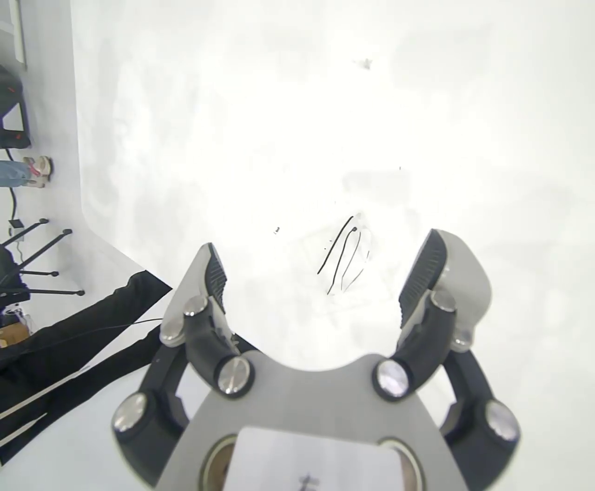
[request] Find the real distance, not the image one, between the spot at pixel <139, 154> and the spot at pixel <254, 292>. I need it in inches.
[reply] 11.9 inches
[request] So how far away from us is the spot at pixel <139, 154> in this picture? I need it in inches.
[reply] 13.8 inches
[request] What's the depth to the spot at pixel <451, 211>? I need it in inches.
[reply] 7.9 inches
[request] What's the depth to the spot at pixel <184, 101>? I need it in inches.
[reply] 11.6 inches
[request] Camera distance of the spot at pixel <236, 271>? I need it in inches.
[reply] 12.6 inches
[request] In this picture, how far from the camera is the spot at pixel <381, 361>? I need it in inches.
[reply] 2.3 inches
[request] How far from the spot at pixel <184, 101> is the spot at pixel <451, 211>? I need it in inches.
[reply] 14.6 inches
[request] Which lies at the greater depth: the spot at pixel <145, 267> or the spot at pixel <254, 292>?
[reply] the spot at pixel <145, 267>
